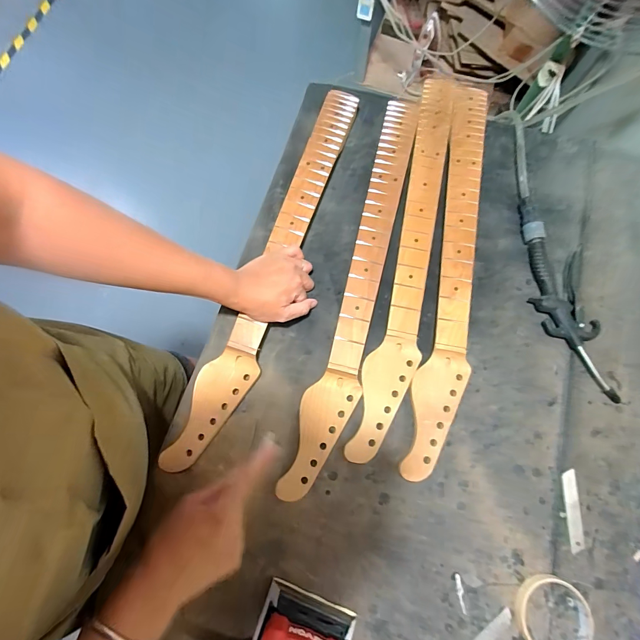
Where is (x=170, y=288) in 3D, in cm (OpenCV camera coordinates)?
(-17.6, -3.7, 40.0)

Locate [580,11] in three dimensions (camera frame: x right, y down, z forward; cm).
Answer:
(56.2, -66.6, 73.5)

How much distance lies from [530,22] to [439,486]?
1.707 m

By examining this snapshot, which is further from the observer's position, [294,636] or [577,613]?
[577,613]

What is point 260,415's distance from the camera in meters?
0.481

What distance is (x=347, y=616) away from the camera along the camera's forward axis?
0.406 meters

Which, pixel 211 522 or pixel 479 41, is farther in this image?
pixel 479 41

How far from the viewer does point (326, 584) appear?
42.2 centimetres

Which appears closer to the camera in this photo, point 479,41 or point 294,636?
point 294,636

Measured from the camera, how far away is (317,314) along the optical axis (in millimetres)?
514

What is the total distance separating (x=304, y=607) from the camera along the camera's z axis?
40.4 centimetres

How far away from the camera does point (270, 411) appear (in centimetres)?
48.2

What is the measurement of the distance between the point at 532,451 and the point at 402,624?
27.2cm

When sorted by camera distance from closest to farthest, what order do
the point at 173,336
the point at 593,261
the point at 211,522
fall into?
the point at 211,522 < the point at 593,261 < the point at 173,336

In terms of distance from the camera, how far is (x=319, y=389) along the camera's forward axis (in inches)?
18.51

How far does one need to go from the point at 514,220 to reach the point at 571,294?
0.480 feet

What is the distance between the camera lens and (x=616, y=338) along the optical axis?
0.505 metres

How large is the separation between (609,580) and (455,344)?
336mm

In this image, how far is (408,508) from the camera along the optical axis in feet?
1.450

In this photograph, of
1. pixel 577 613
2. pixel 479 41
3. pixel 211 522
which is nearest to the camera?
pixel 211 522

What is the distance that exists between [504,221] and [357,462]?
1.463 feet

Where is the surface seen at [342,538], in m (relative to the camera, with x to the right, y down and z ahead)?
(0.029, 0.279, 0.433)

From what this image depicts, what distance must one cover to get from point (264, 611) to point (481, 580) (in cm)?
26.7
